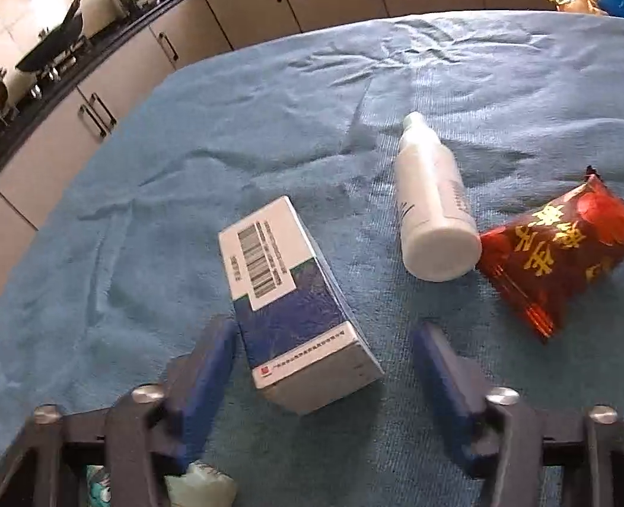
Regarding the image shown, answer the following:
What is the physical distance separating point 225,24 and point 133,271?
1.494 meters

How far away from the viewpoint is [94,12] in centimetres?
122.6

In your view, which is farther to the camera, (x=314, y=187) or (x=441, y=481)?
(x=314, y=187)

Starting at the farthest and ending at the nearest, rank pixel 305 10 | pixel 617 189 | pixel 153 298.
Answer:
pixel 305 10, pixel 153 298, pixel 617 189

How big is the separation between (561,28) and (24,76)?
5.198 ft

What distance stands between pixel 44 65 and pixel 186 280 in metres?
1.348

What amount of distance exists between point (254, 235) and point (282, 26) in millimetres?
1444

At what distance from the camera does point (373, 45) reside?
29.0 cm

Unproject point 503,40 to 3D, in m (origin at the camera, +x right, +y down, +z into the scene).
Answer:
(0.158, -0.173, 0.232)

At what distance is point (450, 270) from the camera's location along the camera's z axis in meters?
0.135

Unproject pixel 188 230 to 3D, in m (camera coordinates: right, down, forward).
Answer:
(-0.079, -0.014, 0.225)

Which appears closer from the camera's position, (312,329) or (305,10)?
(312,329)

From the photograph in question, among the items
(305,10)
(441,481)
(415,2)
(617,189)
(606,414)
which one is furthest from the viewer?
(305,10)

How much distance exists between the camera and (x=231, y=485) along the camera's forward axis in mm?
114

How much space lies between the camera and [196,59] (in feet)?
4.073

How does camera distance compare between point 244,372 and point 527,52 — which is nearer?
point 244,372

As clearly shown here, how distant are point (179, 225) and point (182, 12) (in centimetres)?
135.0

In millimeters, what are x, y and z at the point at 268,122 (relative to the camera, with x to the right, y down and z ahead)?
(-34, -101, 268)

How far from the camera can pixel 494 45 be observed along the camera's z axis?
0.231 meters

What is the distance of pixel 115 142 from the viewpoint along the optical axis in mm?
380

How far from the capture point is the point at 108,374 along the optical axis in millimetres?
178

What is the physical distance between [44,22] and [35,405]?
1.689 meters

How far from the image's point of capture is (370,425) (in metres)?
0.122
